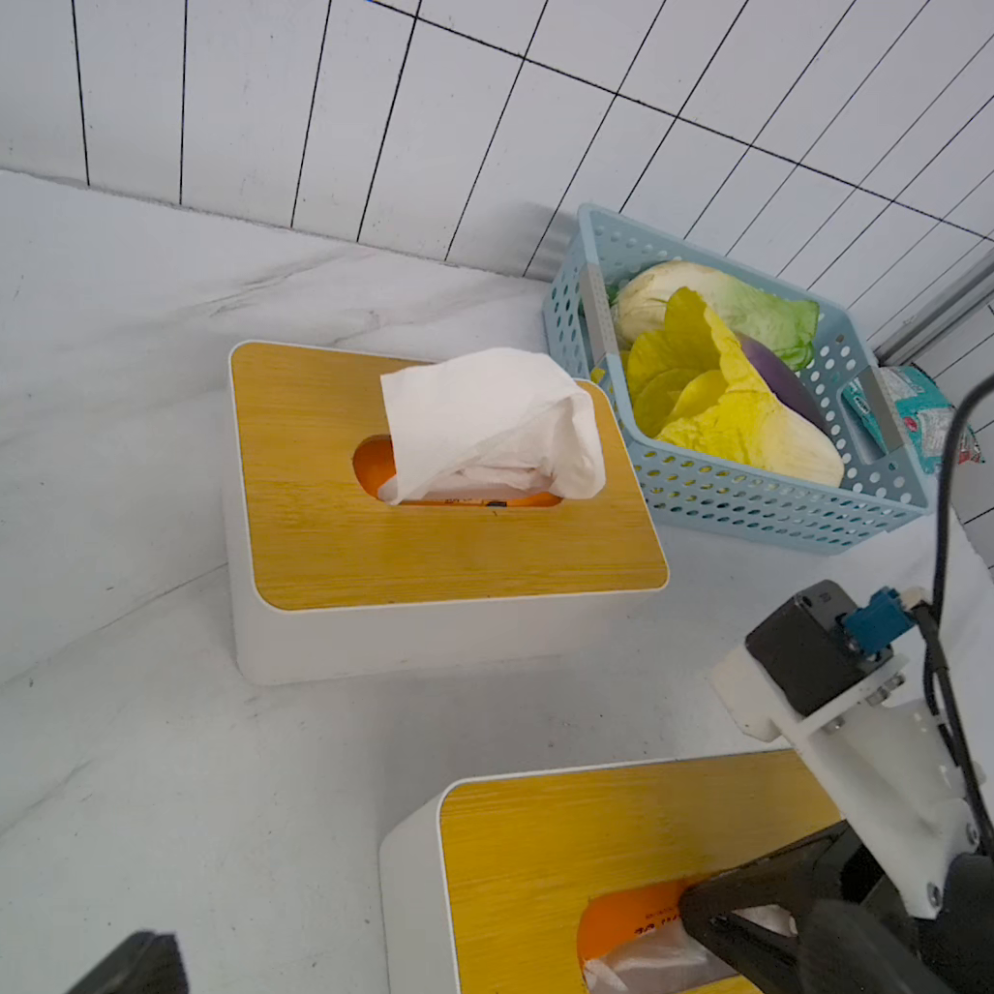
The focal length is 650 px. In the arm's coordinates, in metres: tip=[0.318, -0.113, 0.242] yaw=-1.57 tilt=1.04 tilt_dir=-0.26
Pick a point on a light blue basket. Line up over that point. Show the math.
Light blue basket: pixel (706, 494)
Spot straight below the gripper: (240, 971)
Error right in the picture ≈ 0.262 m
Error up in the picture ≈ 0.271 m
Picture right, in the arm's axes = (cos(yaw), sin(yaw)) = (cos(-1.57), sin(-1.57)) = (0.001, -1.000)
Picture up, in the arm's axes = (-sin(yaw), cos(yaw)) = (1.000, 0.001)
Move = error right × picture right + error up × picture up = 0.262 × (0.001, -1.000) + 0.271 × (1.000, 0.001) = (0.271, -0.262) m
Goal = tip + move = (0.318, -0.113) + (0.271, -0.262) = (0.589, -0.375) m
Length of the move = √(0.271² + (-0.262)²) = 0.377 m
Lined up before the move (within 0.02 m)? 0.377 ≥ 0.02, so no
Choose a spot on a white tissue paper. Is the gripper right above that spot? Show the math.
White tissue paper: pixel (493, 421)
Spot straight below the gripper: (240, 971)
Error right in the picture ≈ 0.051 m
Error up in the picture ≈ 0.182 m
Picture right, in the arm's axes = (cos(yaw), sin(yaw)) = (cos(-1.57), sin(-1.57)) = (0.001, -1.000)
Picture up, in the arm's axes = (-sin(yaw), cos(yaw)) = (1.000, 0.001)
Move = error right × picture right + error up × picture up = 0.051 × (0.001, -1.000) + 0.182 × (1.000, 0.001) = (0.182, -0.051) m
Goal = tip + move = (0.318, -0.113) + (0.182, -0.051) = (0.500, -0.164) m
Length of the move = √(0.182² + (-0.051)²) = 0.189 m
Lined up (within 0.02 m)? 0.189 ≥ 0.02, so no
